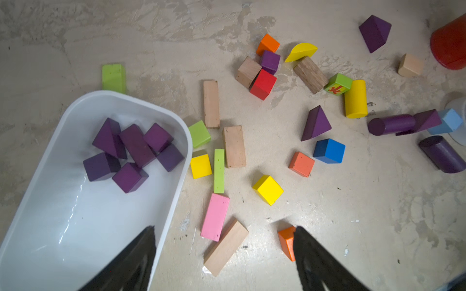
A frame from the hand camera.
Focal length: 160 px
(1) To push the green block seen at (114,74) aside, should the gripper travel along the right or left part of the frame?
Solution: Left
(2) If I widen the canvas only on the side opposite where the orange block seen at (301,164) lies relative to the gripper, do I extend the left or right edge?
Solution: Left
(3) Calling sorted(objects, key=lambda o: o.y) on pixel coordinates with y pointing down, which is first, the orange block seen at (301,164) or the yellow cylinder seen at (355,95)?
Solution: The yellow cylinder
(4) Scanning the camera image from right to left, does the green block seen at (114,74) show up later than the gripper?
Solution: Yes
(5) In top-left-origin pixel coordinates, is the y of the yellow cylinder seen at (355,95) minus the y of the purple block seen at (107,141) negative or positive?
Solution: Negative
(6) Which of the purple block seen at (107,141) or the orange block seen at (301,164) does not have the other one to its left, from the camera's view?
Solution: The purple block
